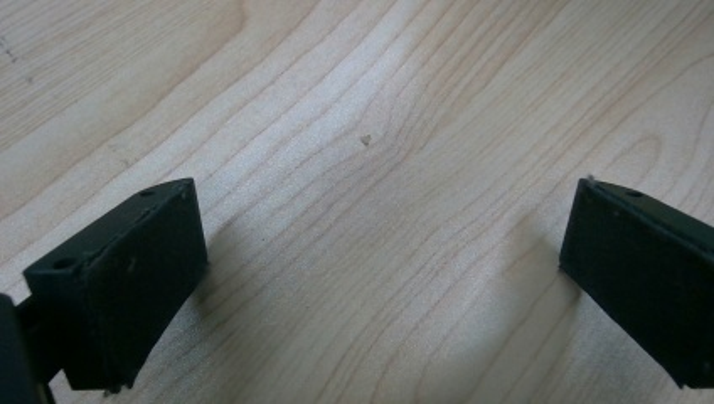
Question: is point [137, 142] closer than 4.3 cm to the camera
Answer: no

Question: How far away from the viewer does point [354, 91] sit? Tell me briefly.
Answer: Point [354, 91] lies at roughly 11 cm from the camera.

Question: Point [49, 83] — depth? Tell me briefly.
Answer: Point [49, 83] has a depth from the camera of 11 cm.

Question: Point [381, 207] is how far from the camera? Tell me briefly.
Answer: Looking through the camera, point [381, 207] is about 10 cm away.

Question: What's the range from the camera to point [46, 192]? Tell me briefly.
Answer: From the lens, point [46, 192] is about 10 cm away.

